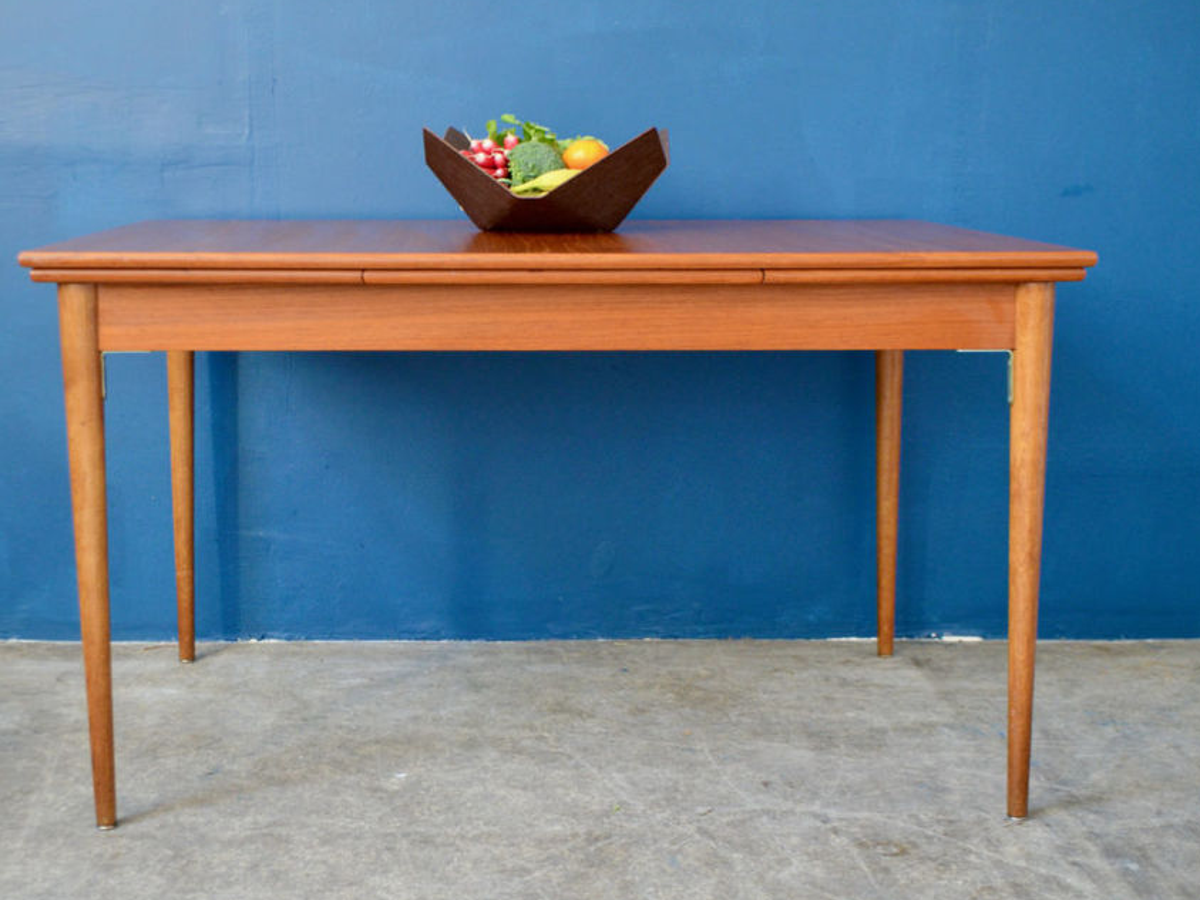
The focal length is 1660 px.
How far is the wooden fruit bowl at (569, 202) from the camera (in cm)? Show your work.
Opposite edges: (425, 162), (668, 162)
Real span: about 35.5 cm
Span in pixels = 668 - 425 = 243 px
Distance = focal length * real span / span in pixels = 1660 * 35.5 / 243 = 242.5 cm
